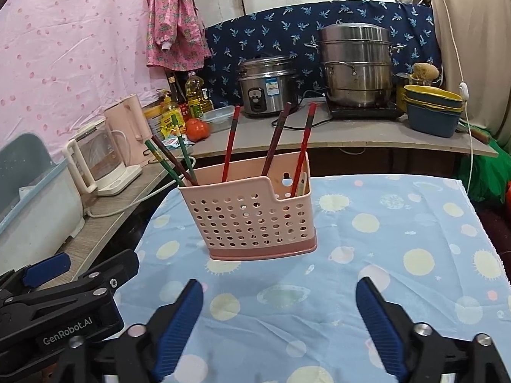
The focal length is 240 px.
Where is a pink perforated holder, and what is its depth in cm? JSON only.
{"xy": [247, 217], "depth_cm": 33.1}
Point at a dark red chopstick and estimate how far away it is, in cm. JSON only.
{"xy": [312, 105], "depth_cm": 30.2}
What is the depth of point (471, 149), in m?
0.532
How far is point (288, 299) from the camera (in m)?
0.311
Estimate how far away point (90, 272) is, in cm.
9.5
